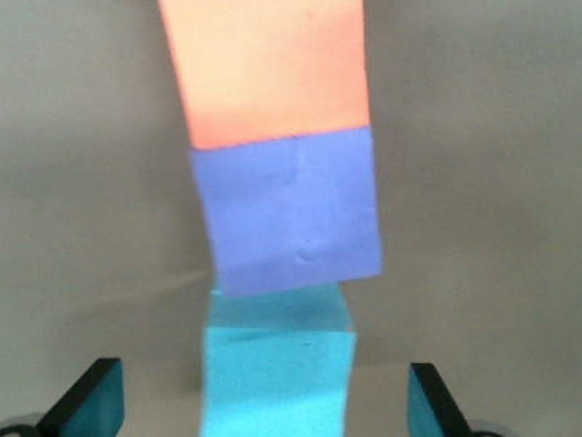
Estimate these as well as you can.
Image-frame vertical shift to point the gripper at the purple block near [288, 203]: up
the light blue block near [277, 348] forward offset from fingertips along the approach axis: 25 mm
end effector lateral offset to the light blue block near [277, 348]: right: 3 mm
